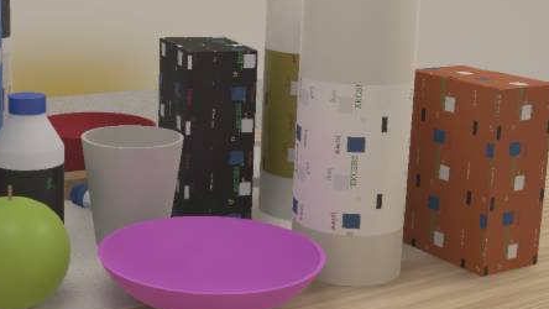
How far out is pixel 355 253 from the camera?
0.739 metres

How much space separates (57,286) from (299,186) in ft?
0.671

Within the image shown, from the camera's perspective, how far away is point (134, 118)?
1082mm

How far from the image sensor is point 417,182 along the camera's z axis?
0.827 m

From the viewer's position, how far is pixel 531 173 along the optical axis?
0.785 meters

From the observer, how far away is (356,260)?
74.1 cm

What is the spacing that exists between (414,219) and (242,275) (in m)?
0.174

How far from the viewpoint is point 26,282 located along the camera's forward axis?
24.85 inches

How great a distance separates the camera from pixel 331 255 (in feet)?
2.434

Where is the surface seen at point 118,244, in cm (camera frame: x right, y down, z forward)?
(-11.8, 6.8, 72.0)

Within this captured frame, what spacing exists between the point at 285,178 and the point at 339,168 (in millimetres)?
168

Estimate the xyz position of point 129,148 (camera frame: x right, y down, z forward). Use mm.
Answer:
(-114, -4, 751)

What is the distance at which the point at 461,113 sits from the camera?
2.550 ft

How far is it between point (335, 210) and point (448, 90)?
14.2 centimetres

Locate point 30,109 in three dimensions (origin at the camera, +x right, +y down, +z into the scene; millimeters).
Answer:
(-188, -35, 730)

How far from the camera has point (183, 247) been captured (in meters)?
0.758
